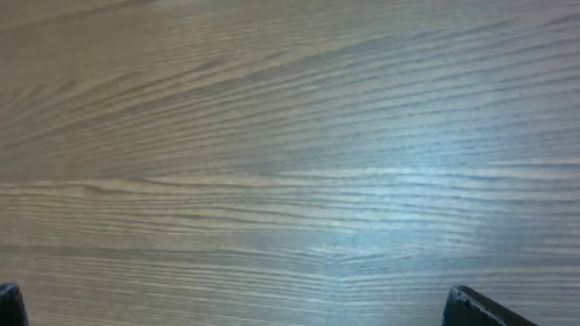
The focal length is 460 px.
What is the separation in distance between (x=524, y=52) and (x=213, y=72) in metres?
0.280

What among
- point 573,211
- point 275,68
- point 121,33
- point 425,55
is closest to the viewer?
point 573,211

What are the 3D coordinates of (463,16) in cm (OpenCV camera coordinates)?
(15.0, -12.9, 41.5)

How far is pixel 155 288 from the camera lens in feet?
1.448

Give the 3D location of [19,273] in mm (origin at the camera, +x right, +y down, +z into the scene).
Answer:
(-305, 126, 484)

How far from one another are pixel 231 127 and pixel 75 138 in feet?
0.633

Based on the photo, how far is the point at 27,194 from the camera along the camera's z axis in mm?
501

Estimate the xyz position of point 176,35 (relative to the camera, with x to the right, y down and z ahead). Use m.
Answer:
(-0.125, -0.140, 0.486)

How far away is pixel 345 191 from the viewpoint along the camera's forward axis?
41.3 cm

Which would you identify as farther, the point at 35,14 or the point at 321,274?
the point at 35,14

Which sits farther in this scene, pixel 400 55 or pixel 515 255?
pixel 400 55

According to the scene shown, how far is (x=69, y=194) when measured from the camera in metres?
0.485

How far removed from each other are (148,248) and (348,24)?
0.966ft

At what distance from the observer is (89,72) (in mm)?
508

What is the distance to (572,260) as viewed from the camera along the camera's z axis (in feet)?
1.201

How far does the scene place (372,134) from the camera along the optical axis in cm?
41.6

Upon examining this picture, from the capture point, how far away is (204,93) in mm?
465

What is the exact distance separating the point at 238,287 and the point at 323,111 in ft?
0.591

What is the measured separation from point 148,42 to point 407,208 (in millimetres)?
323

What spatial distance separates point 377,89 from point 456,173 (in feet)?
0.322

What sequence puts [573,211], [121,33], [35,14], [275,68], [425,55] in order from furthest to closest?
[35,14] → [121,33] → [275,68] → [425,55] → [573,211]

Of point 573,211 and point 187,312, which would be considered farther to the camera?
point 187,312

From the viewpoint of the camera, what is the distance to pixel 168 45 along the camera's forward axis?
0.487 m
